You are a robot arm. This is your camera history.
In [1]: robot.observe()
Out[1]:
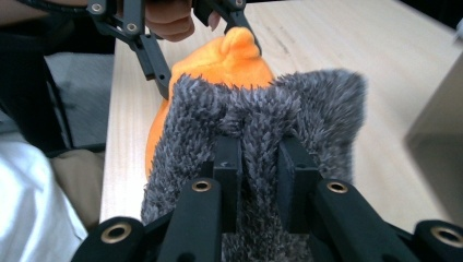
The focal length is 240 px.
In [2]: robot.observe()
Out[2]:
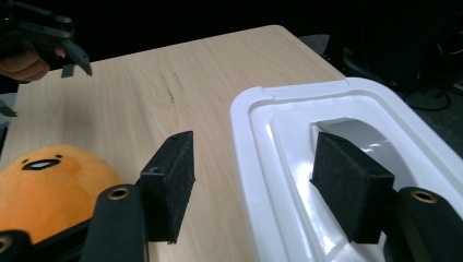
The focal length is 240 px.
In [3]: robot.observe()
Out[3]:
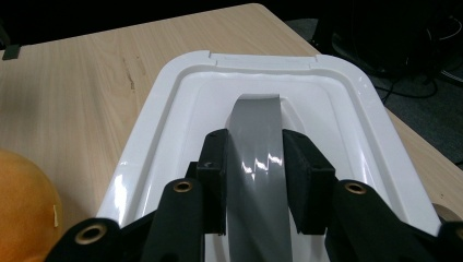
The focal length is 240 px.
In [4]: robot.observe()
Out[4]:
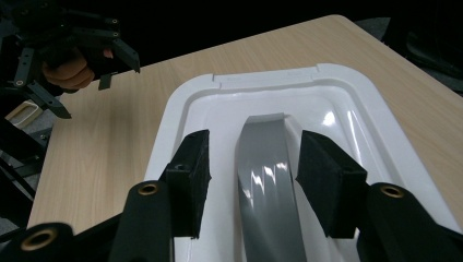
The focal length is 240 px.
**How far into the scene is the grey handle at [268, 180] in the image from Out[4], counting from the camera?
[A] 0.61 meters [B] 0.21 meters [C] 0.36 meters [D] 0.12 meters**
D

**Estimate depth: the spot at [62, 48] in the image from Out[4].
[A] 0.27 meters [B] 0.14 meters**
A

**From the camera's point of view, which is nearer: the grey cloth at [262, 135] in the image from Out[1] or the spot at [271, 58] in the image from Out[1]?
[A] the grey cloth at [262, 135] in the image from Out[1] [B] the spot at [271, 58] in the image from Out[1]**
A

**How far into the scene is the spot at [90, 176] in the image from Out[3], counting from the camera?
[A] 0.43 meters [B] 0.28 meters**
B

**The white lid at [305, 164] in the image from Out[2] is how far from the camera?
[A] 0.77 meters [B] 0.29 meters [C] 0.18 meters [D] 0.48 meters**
C

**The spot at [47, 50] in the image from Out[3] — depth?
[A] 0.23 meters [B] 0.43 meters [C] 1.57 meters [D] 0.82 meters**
B

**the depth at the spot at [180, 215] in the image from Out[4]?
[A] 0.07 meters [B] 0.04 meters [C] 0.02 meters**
A

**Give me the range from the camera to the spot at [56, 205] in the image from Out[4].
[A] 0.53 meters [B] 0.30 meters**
B

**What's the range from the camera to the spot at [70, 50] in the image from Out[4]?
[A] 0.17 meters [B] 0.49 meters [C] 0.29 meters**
C

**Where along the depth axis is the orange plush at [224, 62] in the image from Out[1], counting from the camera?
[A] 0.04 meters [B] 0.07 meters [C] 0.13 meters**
C

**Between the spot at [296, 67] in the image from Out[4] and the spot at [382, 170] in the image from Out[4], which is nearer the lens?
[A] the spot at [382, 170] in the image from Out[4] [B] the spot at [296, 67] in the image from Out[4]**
A

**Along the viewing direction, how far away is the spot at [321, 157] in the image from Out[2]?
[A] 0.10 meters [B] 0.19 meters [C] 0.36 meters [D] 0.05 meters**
A

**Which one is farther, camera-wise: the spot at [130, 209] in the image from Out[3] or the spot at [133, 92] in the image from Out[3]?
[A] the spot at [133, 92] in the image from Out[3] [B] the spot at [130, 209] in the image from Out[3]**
A

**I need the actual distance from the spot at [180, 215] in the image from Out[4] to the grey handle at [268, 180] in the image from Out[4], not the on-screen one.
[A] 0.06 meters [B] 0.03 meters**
A

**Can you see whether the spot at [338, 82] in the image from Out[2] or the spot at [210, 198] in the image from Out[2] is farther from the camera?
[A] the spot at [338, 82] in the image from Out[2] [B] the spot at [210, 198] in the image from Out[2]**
B

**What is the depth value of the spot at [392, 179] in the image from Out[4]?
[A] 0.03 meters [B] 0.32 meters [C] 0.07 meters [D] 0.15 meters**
D

